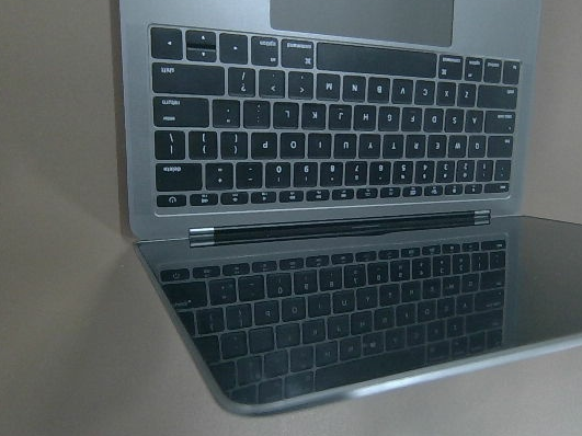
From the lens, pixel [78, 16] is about 27.5 centimetres away.
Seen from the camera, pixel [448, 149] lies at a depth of 37.3 centimetres.
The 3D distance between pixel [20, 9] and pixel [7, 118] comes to 5.6 centimetres.
